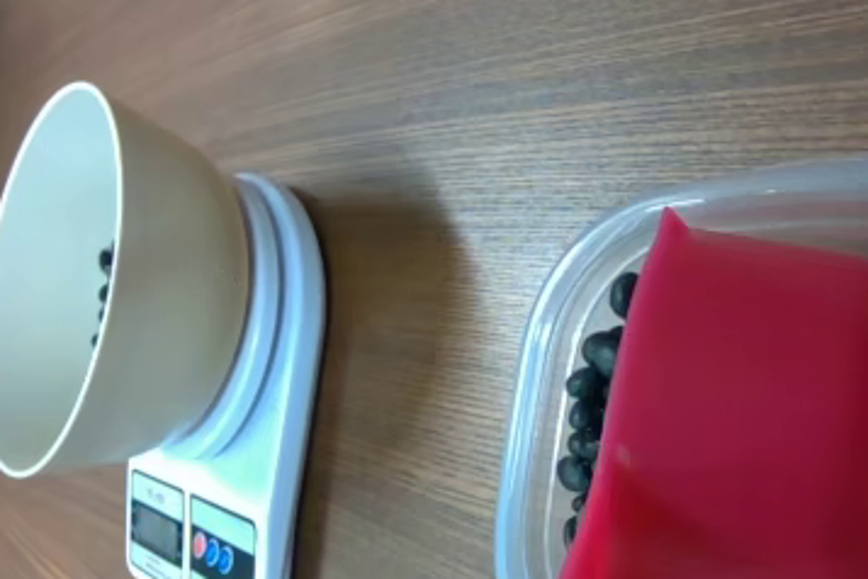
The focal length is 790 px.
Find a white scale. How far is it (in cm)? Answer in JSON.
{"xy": [215, 482], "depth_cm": 37.4}
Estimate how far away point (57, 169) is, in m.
0.376
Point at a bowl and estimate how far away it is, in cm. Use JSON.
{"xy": [100, 368], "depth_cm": 28.2}
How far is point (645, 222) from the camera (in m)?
0.170
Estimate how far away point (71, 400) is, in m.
0.384
